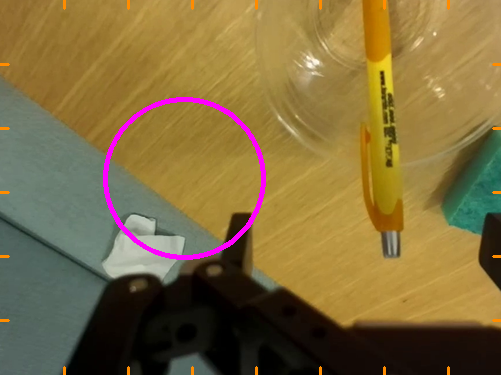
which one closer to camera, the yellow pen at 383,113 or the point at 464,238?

The yellow pen at 383,113.

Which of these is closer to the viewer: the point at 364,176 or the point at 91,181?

The point at 364,176.

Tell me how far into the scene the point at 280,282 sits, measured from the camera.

0.327 m.

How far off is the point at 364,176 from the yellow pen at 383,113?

0.027 m.

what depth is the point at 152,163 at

0.282 m.

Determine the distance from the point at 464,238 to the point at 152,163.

0.213 m.

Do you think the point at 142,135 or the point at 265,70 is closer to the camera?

The point at 265,70.

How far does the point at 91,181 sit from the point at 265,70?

0.492 m.

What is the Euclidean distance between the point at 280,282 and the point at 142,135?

0.150 m.

